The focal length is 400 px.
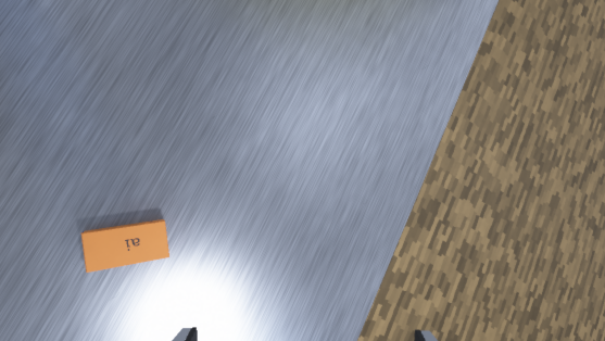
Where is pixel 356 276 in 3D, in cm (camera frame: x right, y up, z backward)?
(6.9, -13.4, -50.8)

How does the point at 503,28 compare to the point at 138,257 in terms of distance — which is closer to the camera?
the point at 138,257

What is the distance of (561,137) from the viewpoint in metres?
1.72

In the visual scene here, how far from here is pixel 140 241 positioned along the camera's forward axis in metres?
0.39

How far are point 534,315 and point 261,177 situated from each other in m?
1.61

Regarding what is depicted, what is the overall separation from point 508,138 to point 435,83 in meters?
1.21

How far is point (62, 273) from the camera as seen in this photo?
38.8 cm

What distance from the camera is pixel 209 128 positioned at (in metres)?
0.45

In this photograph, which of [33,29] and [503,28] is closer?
[33,29]

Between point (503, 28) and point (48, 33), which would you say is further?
point (503, 28)

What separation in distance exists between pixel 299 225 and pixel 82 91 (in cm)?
26.9

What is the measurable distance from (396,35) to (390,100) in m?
0.09

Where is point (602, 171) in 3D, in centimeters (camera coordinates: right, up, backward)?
(136.2, -0.3, -181.1)

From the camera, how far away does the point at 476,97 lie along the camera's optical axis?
5.057 ft

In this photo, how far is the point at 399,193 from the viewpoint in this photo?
0.54 meters

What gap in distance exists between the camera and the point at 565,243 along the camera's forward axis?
169.5 cm

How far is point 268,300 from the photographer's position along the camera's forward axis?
46.4cm

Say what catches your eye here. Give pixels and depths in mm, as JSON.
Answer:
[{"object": "box", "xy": [124, 244], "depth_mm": 388}]
